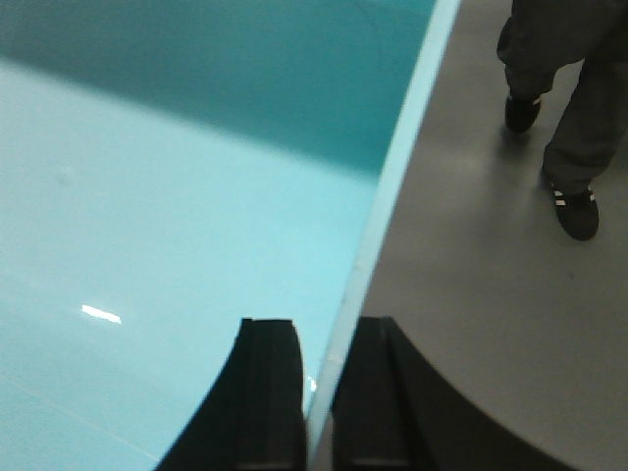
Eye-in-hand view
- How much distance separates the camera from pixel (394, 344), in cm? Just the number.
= 9.7
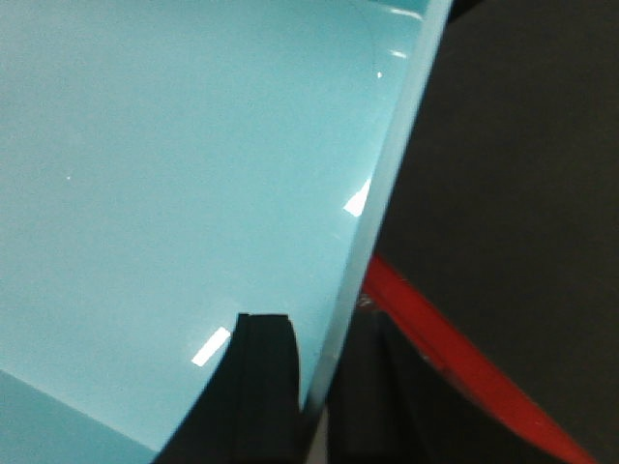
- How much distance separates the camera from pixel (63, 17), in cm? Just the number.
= 22.8
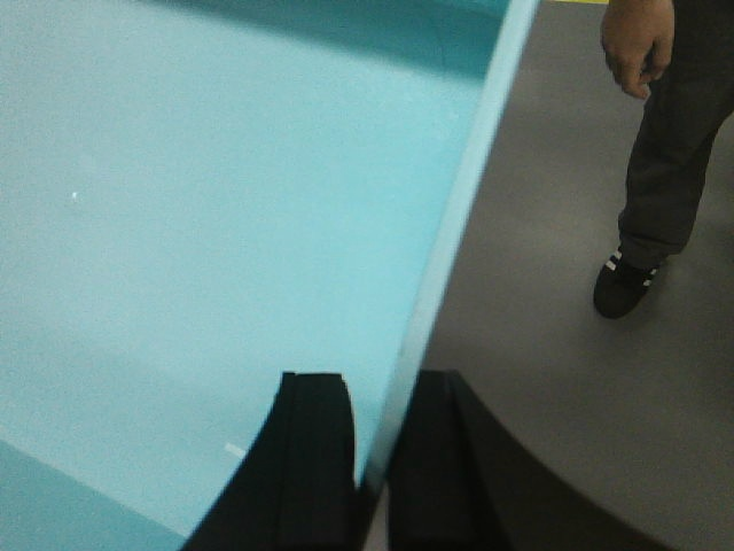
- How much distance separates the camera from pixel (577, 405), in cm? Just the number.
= 123.7
